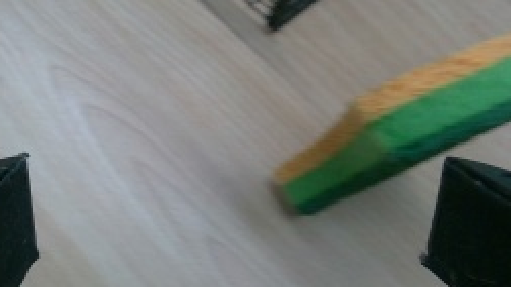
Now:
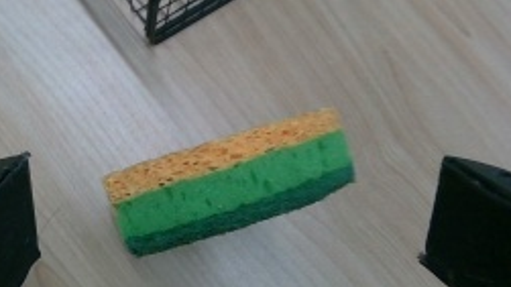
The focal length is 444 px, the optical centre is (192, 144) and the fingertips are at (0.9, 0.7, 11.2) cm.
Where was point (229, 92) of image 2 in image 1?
[347, 69]
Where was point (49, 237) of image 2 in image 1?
[213, 211]
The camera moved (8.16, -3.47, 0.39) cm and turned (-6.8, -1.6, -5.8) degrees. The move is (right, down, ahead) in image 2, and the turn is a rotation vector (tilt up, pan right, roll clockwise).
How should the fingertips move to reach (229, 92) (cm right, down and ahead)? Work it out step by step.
Match in image 1: (347, 69)
Lens distortion: small
Corrected for the turn = (347, 69) rotated by (6.8, 1.6, 5.8) degrees = (375, 30)
Shift in x = 375 − 229 = 146 px
Pixels from centre = 375 − 192 = 183 px
Depth = (focal length × move right − pixels from centre × move ahead) / shift = (444 × 8.16 − 183 × 0.39) / 146 = (3623.04 − 71.37) / 146 = 3551.67 / 146 = 24.3 cm
Right of the camera = (x − centre x) × depth / focal length = (229 − 192) × 24.3 / 444 = 2.0 cm
Down from the camera = (y − centre y) × depth / focal length = (92 − 144) × 24.3 / 444 = -2.8 cm
Offset = (right, down, depth) − fingertips = (2.0, -2.8, 24.3) − (0.9, 0.7, 11.2) = (1.1, -3.5, 13.1) cm
If I closed now, would that point be between the fingertips? no
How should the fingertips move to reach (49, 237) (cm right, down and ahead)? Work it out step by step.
Match in image 1: (213, 211)
Lens distortion: small
Corrected for the turn = (213, 211) rotated by (6.8, 1.6, 5.8) degrees = (221, 160)
Shift in x = 221 − 49 = 172 px
Pixels from centre = 221 − 192 = 29 px
Depth = (focal length × move right − pixels from centre × move ahead) / shift = (444 × 8.16 − 29 × 0.39) / 172 = (3623.04 − 11.31) / 172 = 3611.73 / 172 = 21.0 cm
Right of the camera = (x − centre x) × depth / focal length = (49 − 192) × 21.0 / 444 = -6.8 cm
Down from the camera = (y − centre y) × depth / focal length = (237 − 144) × 21.0 / 444 = 4.4 cm
Offset = (right, down, depth) − fingertips = (-6.8, 4.4, 21.0) − (0.9, 0.7, 11.2) = (-7.7, 3.7, 9.8) cm
If I closed now, would that point be between the fingertips? no
